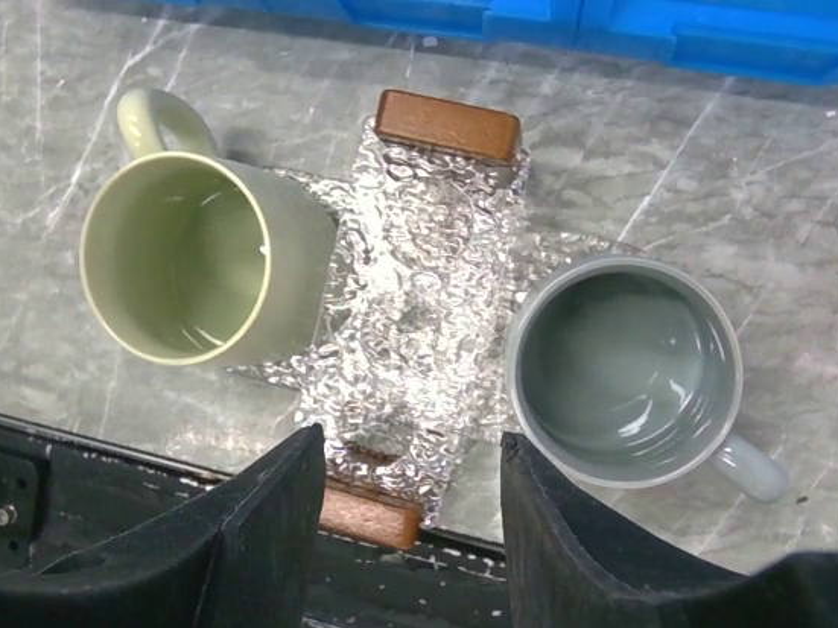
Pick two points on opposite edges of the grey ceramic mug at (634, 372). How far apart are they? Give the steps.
Physical size: about 9.0 cm
Endpoints: (505, 361), (741, 382)
Apparent size = sqrt((741 - 505)^2 + (382 - 361)^2) = 237 px
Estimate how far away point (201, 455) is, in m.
0.386
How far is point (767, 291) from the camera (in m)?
0.329
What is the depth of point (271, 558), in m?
0.101
